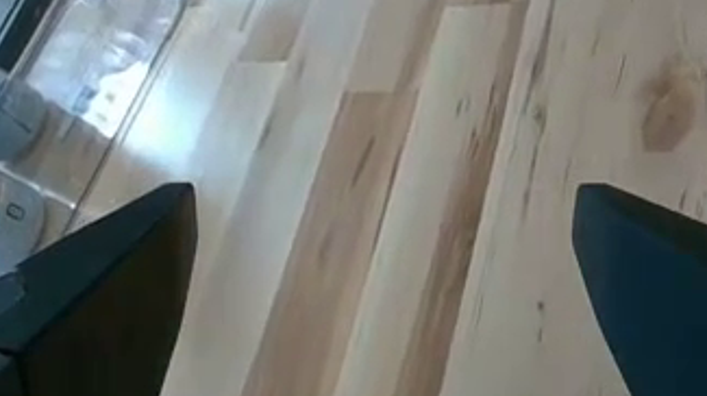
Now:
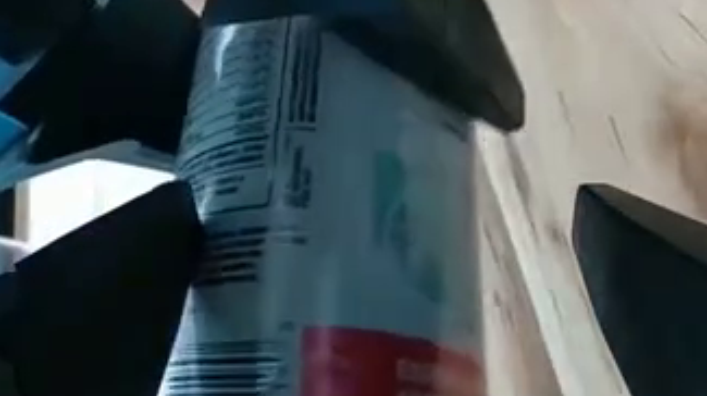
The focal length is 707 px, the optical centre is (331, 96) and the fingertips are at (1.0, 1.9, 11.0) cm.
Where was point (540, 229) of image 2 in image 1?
[530, 106]
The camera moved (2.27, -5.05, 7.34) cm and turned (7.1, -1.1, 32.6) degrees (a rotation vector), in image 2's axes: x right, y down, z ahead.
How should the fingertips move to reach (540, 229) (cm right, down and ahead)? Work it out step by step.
In image 1: (530, 106)
Lens distortion: small
With the camera's turn undone = (530, 106) rotated by (-7.1, 1.1, -32.6) degrees = (542, 76)
Parallax in y = 76 - 229 = -153 px
Pixels from centre = 76 - 96 = -20 px
Depth = (focal length * move down - pixels from centre * move ahead) / parallax = (707 * (-5.05) - (-20) * 7.34) / (-153) = (-3570.35 - (-146.8)) / (-153) = -3423.55 / (-153) = 22.4 cm
Right of the camera = (x - centre x) * depth / focal length = (540 - 331) * 22.4 / 707 = 6.6 cm
Down from the camera = (y - centre y) * depth / focal length = (229 - 96) * 22.4 / 707 = 4.2 cm
Offset = (right, down, depth) - fingertips = (6.6, 4.2, 22.4) - (1.0, 1.9, 11.0) = (5.6, 2.3, 11.4) cm
Between the fingers? no
